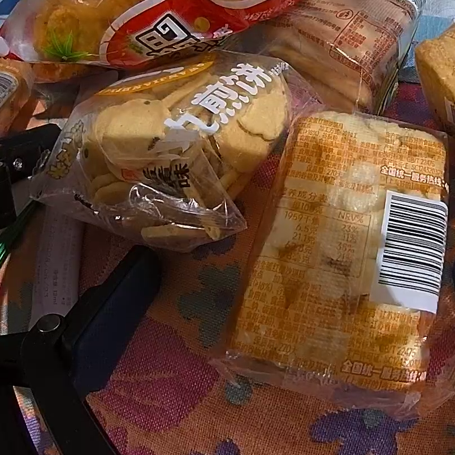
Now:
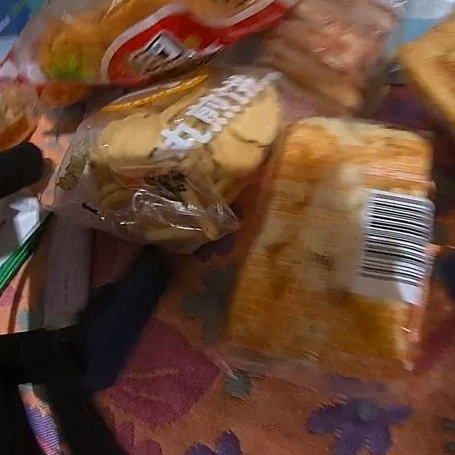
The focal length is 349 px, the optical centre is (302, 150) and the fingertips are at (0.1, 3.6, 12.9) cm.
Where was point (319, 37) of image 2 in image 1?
[331, 29]
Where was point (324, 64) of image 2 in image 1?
[336, 57]
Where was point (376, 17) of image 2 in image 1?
[391, 12]
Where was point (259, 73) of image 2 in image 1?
[267, 63]
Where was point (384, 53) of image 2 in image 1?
[396, 50]
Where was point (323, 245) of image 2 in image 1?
[339, 249]
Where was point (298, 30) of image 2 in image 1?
[309, 21]
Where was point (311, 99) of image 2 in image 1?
[319, 94]
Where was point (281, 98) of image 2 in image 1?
[289, 91]
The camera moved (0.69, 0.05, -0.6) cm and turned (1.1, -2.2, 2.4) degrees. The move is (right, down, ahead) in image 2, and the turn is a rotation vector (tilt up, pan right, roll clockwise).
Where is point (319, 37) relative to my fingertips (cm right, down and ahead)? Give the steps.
Match in image 1: (331, 29)
Lens distortion: small
Without the rotation = (331, 29) rotated by (-1.1, 2.2, -2.4) degrees = (339, 35)
Shift in x = 339 − 319 = 20 px
Pixels from centre = 339 − 302 = 37 px
Depth = (focal length × move right − pixels from centre × move ahead) / shift = (349 × 0.69 − 37 × (-0.6)) / 20 = (240.81 − (-22.2)) / 20 = 263.01 / 20 = 13.2 cm
Right of the camera ≈ 0.7 cm
Down from the camera ≈ -4.5 cm
From the fingertips = (right, down, depth) − fingertips = (0.7, -4.5, 13.2) − (0.1, 3.6, 12.9) = (0.6, -8.1, 0.3) cm
If I closed now, would that point be between the fingertips? no
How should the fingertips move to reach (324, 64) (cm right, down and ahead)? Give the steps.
Match in image 1: (336, 57)
Lens distortion: small
Without the rotation = (336, 57) rotated by (-1.1, 2.2, -2.4) degrees = (346, 62)
Shift in x = 346 − 324 = 22 px
Pixels from centre = 346 − 302 = 44 px
Depth = (focal length × move right − pixels from centre × move ahead) / shift = (349 × 0.69 − 44 × (-0.6)) / 22 = (240.81 − (-26.4)) / 22 = 267.21 / 22 = 12.1 cm
Right of the camera = (x − centre x) × depth / focal length = (324 − 302) × 12.1 / 349 = 0.8 cm
Down from the camera = (y − centre y) × depth / focal length = (64 − 150) × 12.1 / 349 = -3.0 cm
From the fingertips = (right, down, depth) − fingertips = (0.8, -3.0, 12.1) − (0.1, 3.6, 12.9) = (0.7, -6.6, -0.8) cm
If I closed now, would that point be between the fingertips? no
